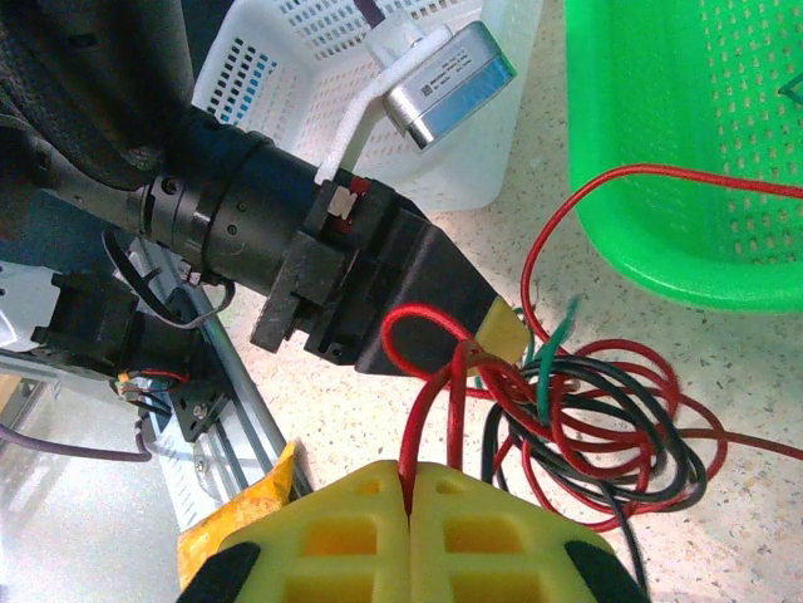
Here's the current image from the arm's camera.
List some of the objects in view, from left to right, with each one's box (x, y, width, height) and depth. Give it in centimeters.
white plastic basket: [193, 0, 349, 212]; 53.2 cm
green plastic basket: [566, 0, 237, 312]; 27.7 cm

